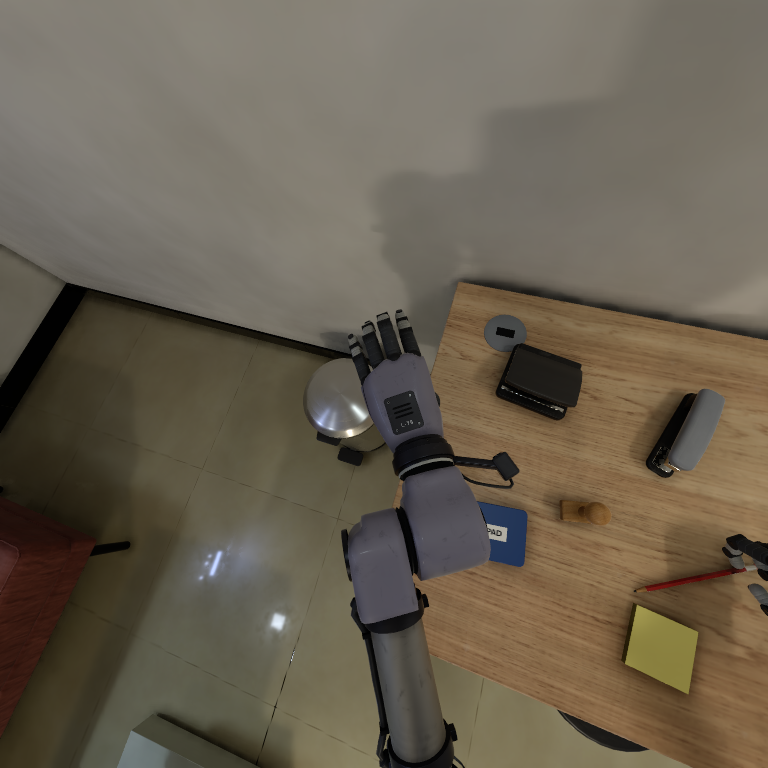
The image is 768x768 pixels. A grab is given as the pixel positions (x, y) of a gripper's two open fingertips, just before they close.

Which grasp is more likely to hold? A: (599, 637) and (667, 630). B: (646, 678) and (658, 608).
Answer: B

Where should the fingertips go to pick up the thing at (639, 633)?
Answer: [[622, 628], [695, 662]]

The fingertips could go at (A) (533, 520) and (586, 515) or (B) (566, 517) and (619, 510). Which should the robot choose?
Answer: B

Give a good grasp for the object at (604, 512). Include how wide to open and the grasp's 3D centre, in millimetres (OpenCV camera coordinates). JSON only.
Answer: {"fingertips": [[590, 494], [593, 532]], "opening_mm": 51, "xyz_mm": [294, 182, 492]}

